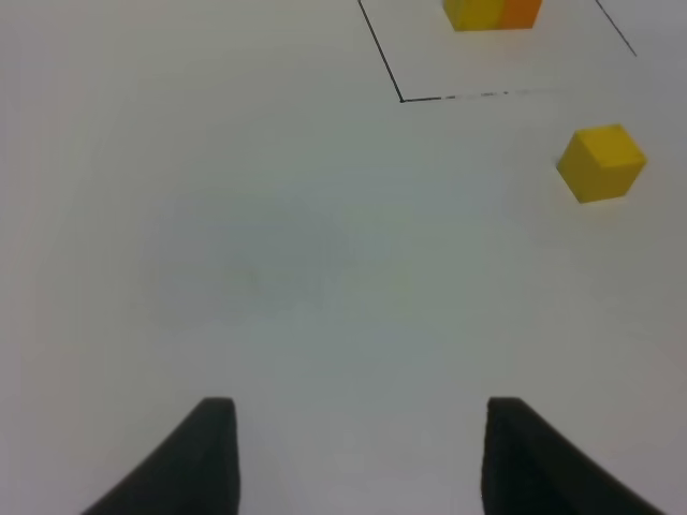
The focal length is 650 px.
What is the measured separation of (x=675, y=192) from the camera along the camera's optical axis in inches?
19.35

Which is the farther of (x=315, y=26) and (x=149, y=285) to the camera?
(x=315, y=26)

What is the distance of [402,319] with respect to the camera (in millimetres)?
415

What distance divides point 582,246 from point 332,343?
192 mm

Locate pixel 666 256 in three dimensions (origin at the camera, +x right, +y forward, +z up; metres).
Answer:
(0.223, 0.455, -0.002)

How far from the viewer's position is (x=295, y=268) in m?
0.434

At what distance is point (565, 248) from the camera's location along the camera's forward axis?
1.495 feet

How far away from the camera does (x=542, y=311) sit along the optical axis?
16.67 inches

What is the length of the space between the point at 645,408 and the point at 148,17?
1.664 feet

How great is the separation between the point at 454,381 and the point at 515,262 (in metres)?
0.104

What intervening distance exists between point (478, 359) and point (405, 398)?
53mm

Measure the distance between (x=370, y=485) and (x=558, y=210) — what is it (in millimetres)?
245

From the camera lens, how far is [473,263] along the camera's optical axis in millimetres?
444

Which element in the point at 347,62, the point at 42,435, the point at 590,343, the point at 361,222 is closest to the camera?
the point at 42,435

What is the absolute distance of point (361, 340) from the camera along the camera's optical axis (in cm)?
40.4

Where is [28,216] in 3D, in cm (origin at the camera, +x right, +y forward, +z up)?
(-21.4, 44.9, 2.6)

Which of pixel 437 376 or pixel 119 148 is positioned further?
pixel 119 148

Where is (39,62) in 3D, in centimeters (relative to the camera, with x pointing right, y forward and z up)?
(-25.1, 54.7, 15.9)

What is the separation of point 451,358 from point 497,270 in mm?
78

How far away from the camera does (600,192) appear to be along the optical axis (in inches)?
18.86

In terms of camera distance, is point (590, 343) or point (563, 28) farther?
point (563, 28)

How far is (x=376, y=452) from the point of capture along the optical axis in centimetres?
36.2

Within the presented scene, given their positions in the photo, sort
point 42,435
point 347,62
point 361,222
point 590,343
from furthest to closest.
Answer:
point 347,62
point 361,222
point 590,343
point 42,435
